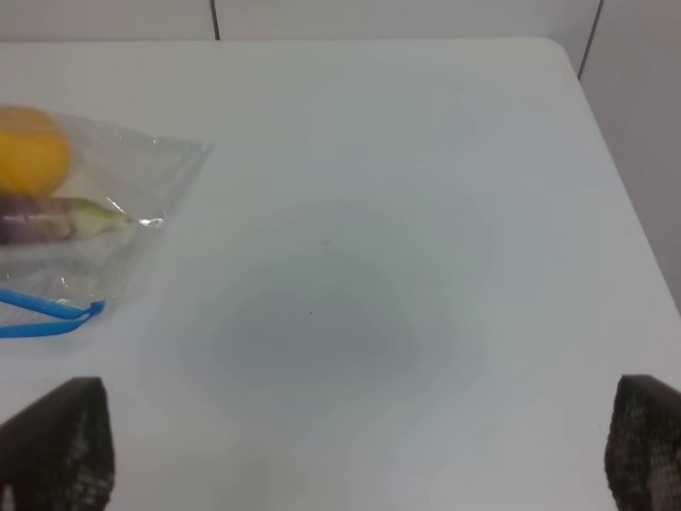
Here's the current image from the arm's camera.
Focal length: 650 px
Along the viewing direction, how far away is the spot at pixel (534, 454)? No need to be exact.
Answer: ~371 millimeters.
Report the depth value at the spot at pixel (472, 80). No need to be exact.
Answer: ~643 millimeters.
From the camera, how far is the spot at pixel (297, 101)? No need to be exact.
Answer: ~615 millimeters.
